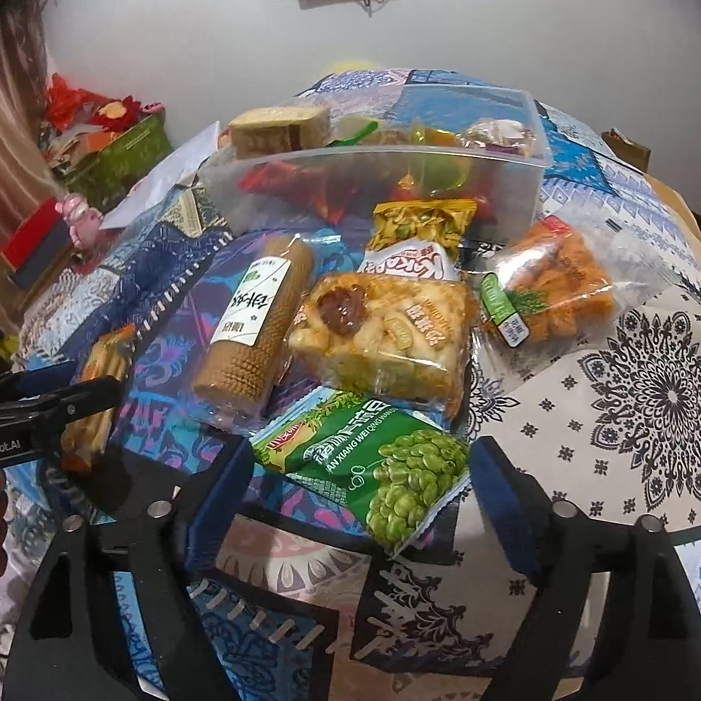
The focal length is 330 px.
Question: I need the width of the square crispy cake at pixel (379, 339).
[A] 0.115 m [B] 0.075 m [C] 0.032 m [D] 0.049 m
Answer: B

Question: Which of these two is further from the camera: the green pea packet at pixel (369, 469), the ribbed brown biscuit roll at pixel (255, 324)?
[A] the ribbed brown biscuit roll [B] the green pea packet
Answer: A

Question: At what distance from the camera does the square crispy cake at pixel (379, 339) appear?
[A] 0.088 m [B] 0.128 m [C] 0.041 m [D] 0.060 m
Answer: B

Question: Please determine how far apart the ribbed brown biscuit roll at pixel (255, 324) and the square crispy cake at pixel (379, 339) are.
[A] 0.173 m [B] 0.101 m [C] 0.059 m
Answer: C

